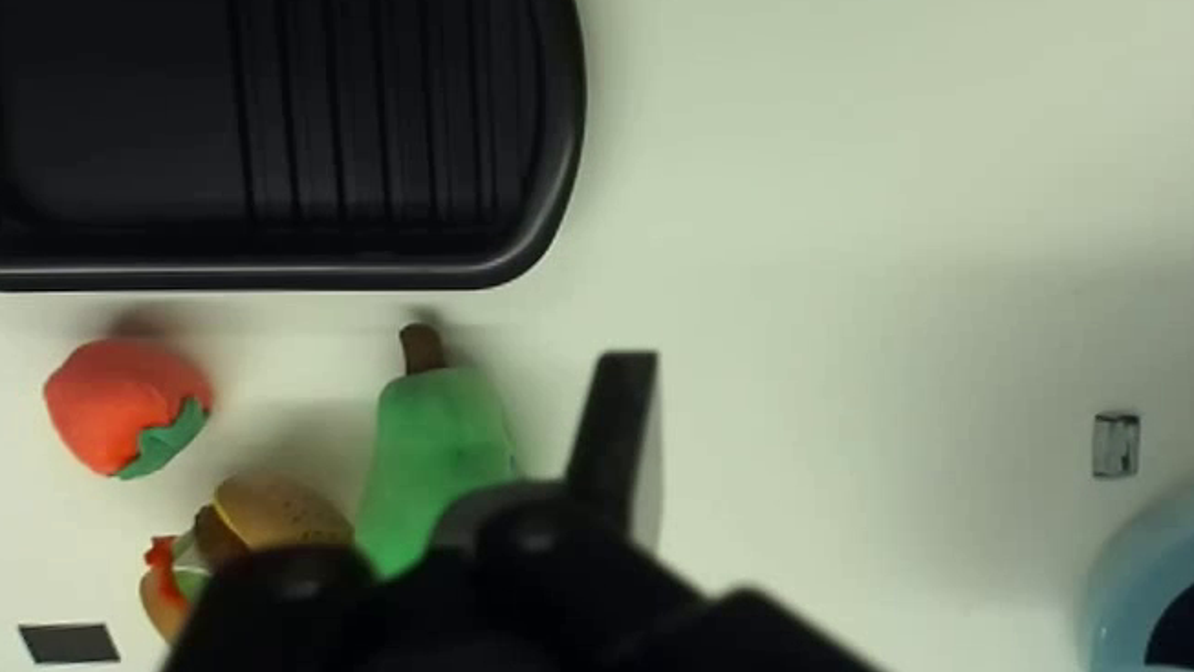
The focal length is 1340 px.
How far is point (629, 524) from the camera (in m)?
0.12
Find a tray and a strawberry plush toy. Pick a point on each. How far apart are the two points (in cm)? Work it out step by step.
Tray: pixel (220, 277), depth ≈ 48.8 cm
Strawberry plush toy: pixel (123, 407), depth ≈ 48.5 cm
Offset in the image plane ≈ 5.8 cm
Depth offset = 48.8 − 48.5 = 0.3 cm
Distance = √(offset in the image plane² + depth offset²) = √(5.8² + 0.3²) = 5.8 cm
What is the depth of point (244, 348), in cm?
52.7
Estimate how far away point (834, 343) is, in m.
0.53
